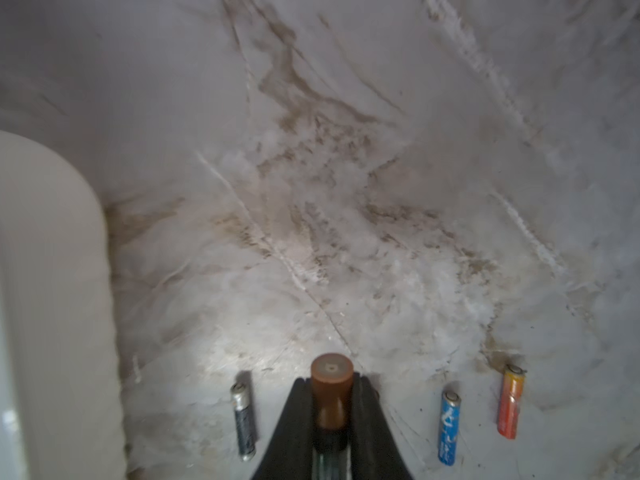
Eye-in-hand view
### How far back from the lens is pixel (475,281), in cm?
15.5

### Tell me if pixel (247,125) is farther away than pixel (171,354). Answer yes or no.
no

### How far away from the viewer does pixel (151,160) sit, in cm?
13.9

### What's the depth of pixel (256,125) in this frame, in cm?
13.7

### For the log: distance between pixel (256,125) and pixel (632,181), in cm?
21.5

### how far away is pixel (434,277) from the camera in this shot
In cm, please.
15.4

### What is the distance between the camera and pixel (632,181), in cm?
14.7

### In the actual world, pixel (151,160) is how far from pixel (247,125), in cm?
5.0

